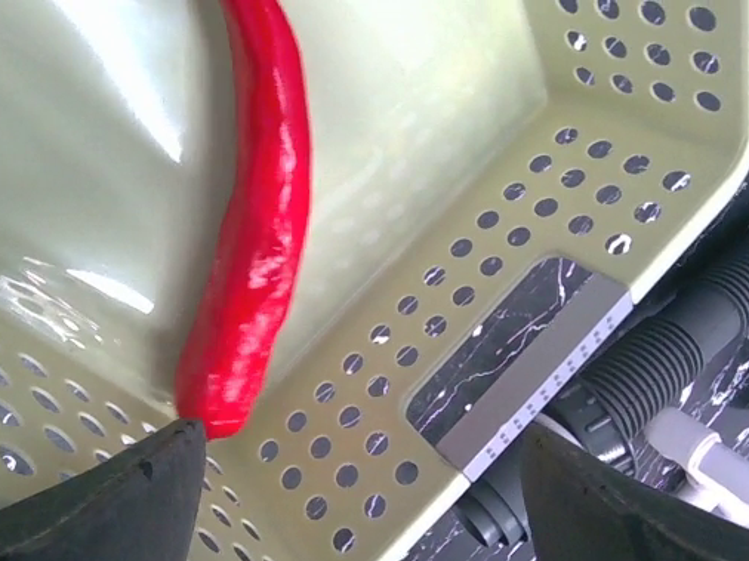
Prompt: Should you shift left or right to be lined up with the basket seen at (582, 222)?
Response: right

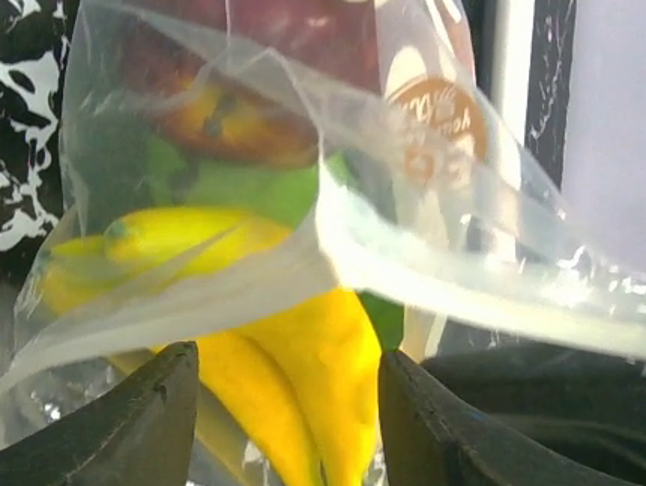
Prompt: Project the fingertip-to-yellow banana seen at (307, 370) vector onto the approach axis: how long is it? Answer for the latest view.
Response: 4.0 centimeters

